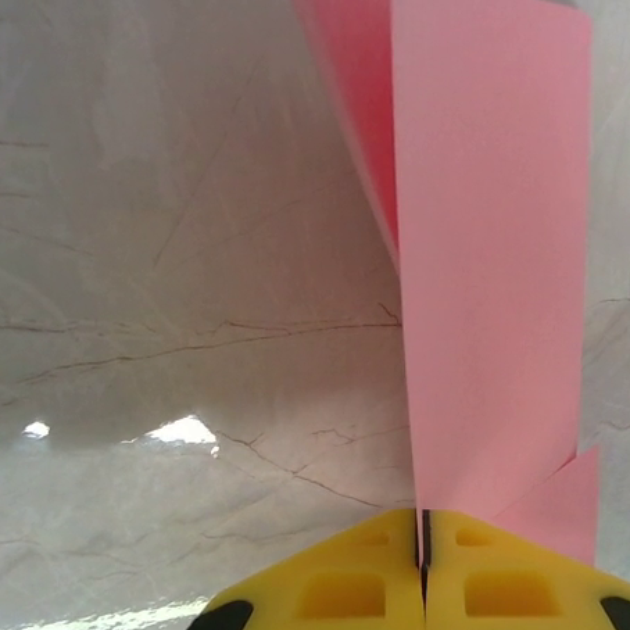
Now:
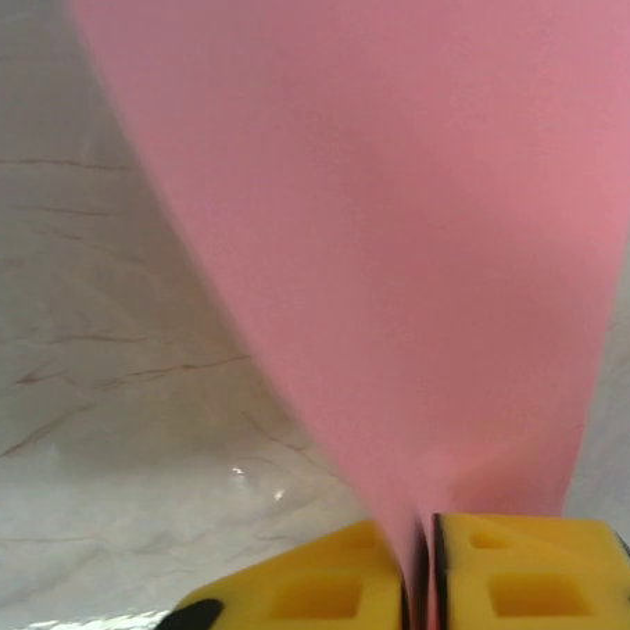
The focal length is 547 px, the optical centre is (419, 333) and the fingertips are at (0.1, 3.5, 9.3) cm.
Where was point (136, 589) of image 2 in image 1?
[74, 592]
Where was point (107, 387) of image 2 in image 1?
[33, 381]
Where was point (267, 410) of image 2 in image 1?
[213, 403]
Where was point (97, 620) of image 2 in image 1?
[31, 627]
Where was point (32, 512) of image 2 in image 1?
out of view
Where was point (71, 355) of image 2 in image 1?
out of view
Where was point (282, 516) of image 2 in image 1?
[232, 513]
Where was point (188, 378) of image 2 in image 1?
[124, 370]
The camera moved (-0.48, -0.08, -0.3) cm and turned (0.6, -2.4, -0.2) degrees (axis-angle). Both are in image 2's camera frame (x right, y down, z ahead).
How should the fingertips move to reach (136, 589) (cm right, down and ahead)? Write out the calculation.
Match in image 1: (74, 592)
Lens distortion: small
Without the rotation = (74, 592) rotated by (-0.6, 2.4, 0.2) degrees = (103, 591)
Shift in x = 103 − 136 = -33 px
Pixels from centre = 103 − 419 = -316 px
Depth = (focal length × move right − pixels from centre × move ahead) / shift = (547 × (-0.48) − (-316) × (-0.3)) / (-33) = (-262.56 − 94.8) / (-33) = -357.36 / (-33) = 10.8 cm
Right of the camera = (x − centre x) × depth / focal length = (136 − 419) × 10.8 / 547 = -5.6 cm
Down from the camera = (y − centre y) × depth / focal length = (589 − 333) × 10.8 / 547 = 5.1 cm
From the fingertips = (right, down, depth) − fingertips = (-5.6, 5.1, 10.8) − (0.1, 3.5, 9.3) = (-5.7, 1.6, 1.5) cm
Between the fingers? no
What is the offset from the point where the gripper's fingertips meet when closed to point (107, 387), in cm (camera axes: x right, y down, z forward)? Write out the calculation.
Match in image 1: (33, 381)
Lens distortion: small
Without the rotation = (33, 381) rotated by (-0.6, 2.4, 0.2) degrees = (66, 384)
Shift in x = 66 − 107 = -41 px
Pixels from centre = 66 − 419 = -353 px
Depth = (focal length × move right − pixels from centre × move ahead) / shift = (547 × (-0.48) − (-353) × (-0.3)) / (-41) = (-262.56 − 105.9) / (-41) = -368.46 / (-41) = 9.0 cm
Right of the camera = (x − centre x) × depth / focal length = (107 − 419) × 9.0 / 547 = -5.1 cm
Down from the camera = (y − centre y) × depth / focal length = (387 − 333) × 9.0 / 547 = 0.9 cm
From the fingertips = (right, down, depth) − fingertips = (-5.1, 0.9, 9.0) − (0.1, 3.5, 9.3) = (-5.2, -2.6, -0.3) cm
Between the fingers? no
